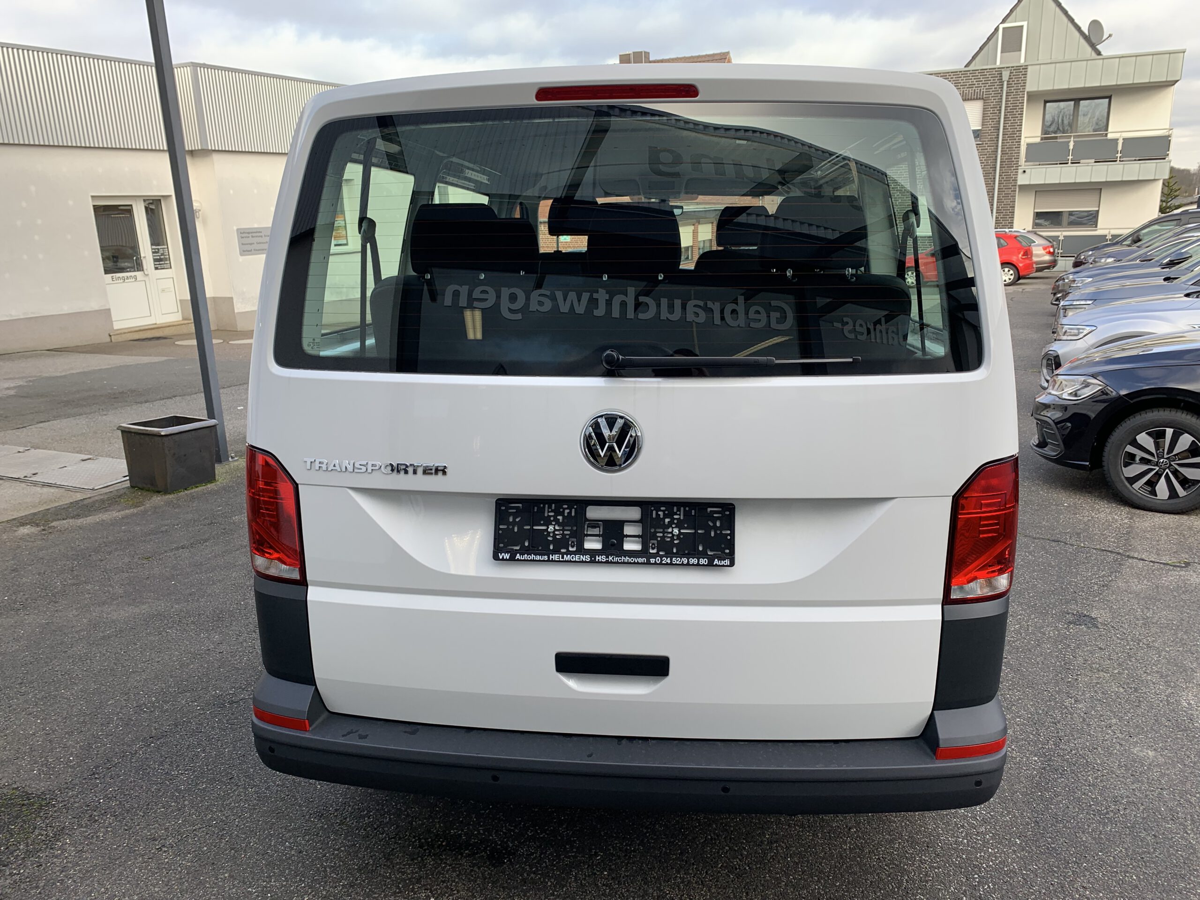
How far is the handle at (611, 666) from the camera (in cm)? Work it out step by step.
Endpoints: (554, 663), (669, 666)
Actual span: about 25.4 cm
Apparent span = sqrt((669 - 554)^2 + (666 - 663)^2) = 115 px
Focal length: about 900 px
Distance from the camera = focal length * actual span / apparent span = 900 * 25.4 / 115 = 198.8 cm
